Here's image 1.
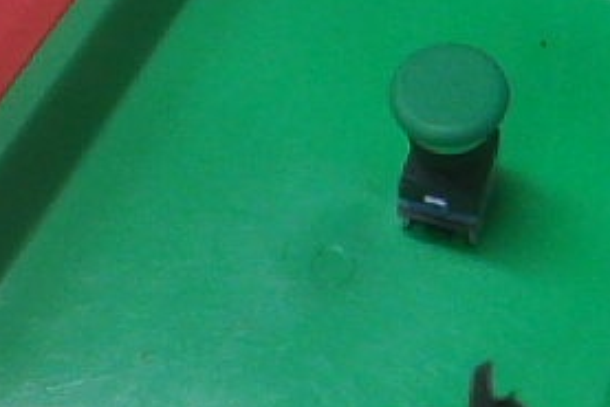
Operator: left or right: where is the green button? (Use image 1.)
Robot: right
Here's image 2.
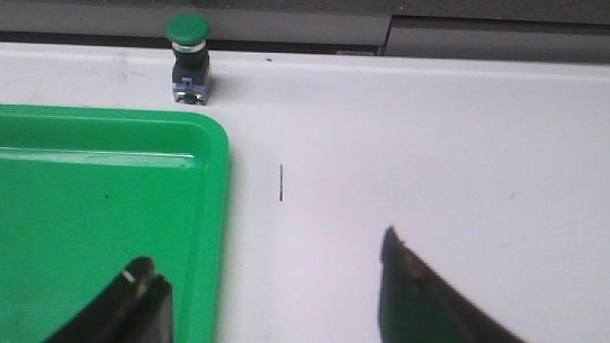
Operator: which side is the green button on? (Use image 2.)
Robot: left
